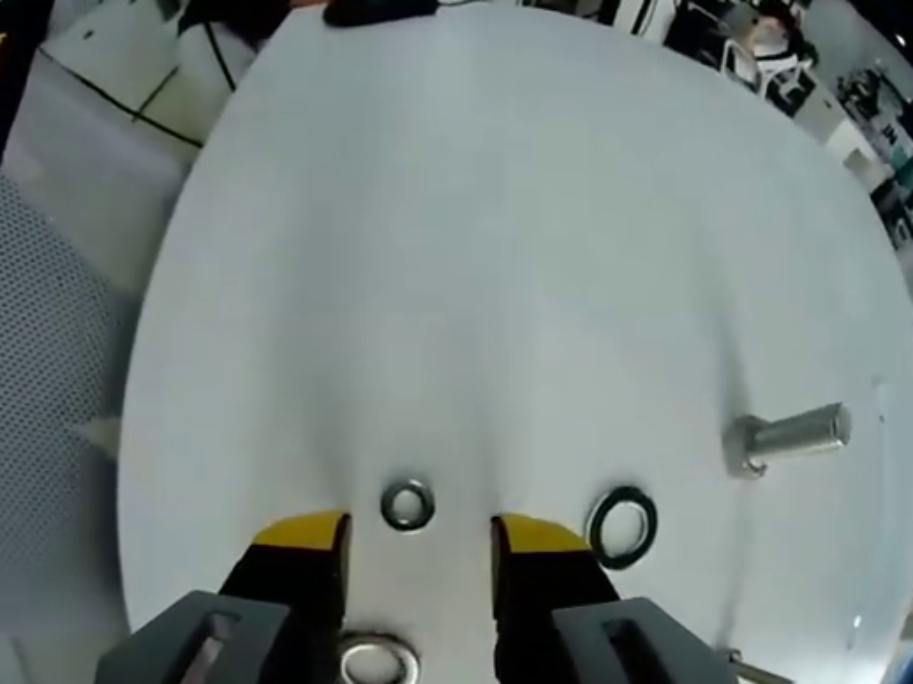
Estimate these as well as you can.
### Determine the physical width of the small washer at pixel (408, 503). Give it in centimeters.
I'd put it at 1.8cm.

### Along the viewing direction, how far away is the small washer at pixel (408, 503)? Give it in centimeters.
About 12.4cm.

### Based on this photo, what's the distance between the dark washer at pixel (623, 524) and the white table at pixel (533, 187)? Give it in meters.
About 0.160m, straight-line.

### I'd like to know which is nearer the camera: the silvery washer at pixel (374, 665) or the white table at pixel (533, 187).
The silvery washer is in front.

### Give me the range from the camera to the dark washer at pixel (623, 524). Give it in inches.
Close to 4.6in.

